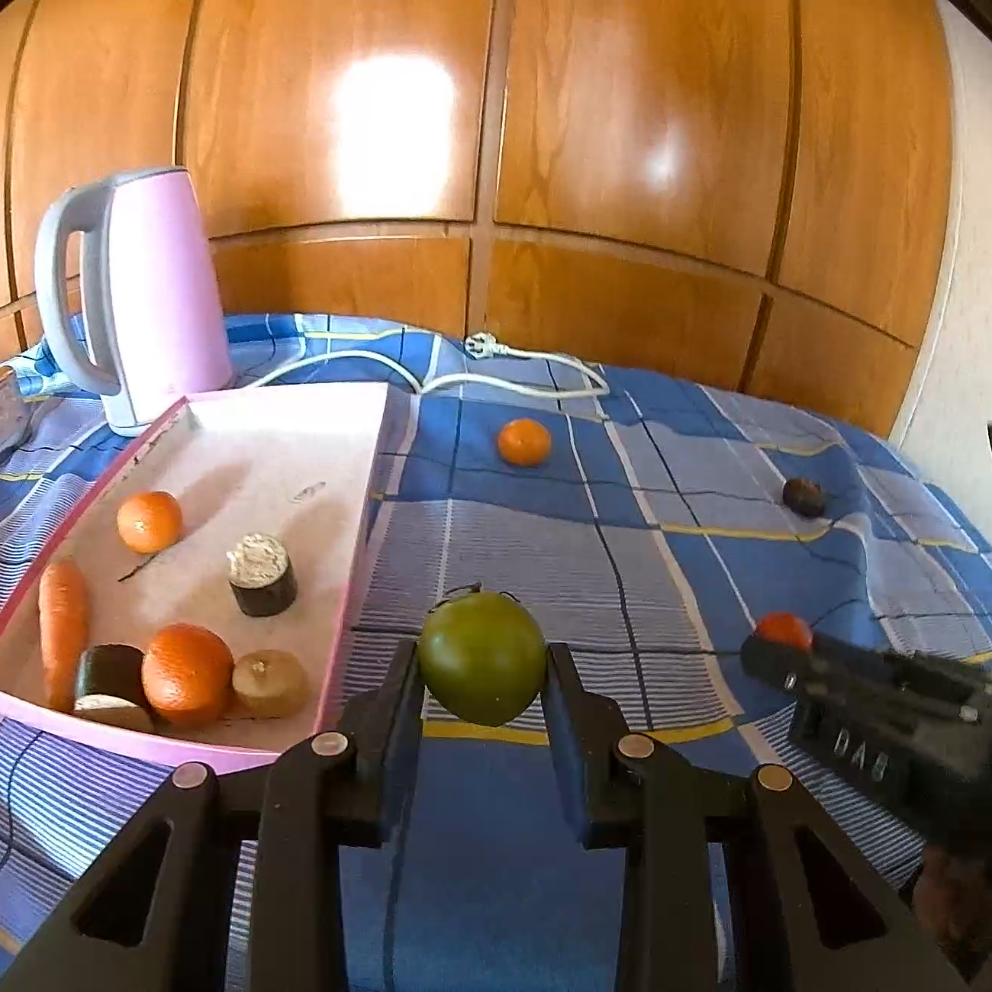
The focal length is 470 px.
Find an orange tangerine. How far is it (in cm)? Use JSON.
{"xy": [524, 441], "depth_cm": 32.8}
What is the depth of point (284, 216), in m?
0.426
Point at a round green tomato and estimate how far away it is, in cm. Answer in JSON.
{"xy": [482, 658], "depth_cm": 10.4}
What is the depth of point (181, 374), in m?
0.335
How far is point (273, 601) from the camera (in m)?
0.194
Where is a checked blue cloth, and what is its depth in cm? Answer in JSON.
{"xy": [637, 550], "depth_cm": 27.3}
